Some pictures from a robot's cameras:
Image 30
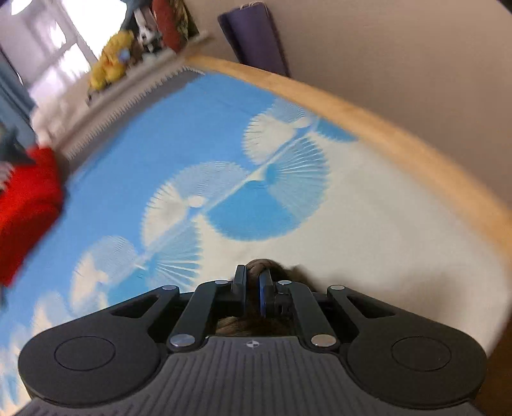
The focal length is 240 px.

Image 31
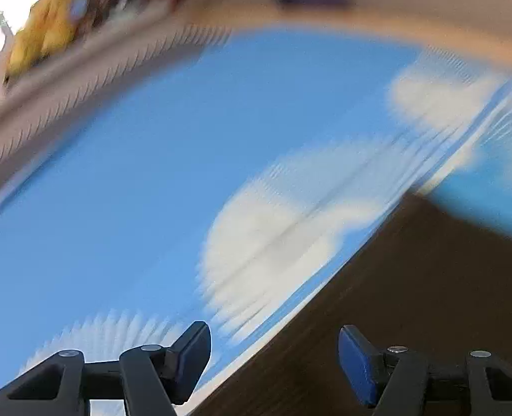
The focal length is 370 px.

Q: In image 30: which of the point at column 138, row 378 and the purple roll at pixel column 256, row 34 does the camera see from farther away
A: The purple roll at pixel column 256, row 34.
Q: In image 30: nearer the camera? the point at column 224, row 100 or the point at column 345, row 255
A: The point at column 345, row 255.
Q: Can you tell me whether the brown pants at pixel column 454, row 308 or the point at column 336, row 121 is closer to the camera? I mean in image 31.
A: The brown pants at pixel column 454, row 308.
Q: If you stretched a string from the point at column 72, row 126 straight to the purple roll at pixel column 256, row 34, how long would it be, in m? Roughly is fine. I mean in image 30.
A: 0.99 m.
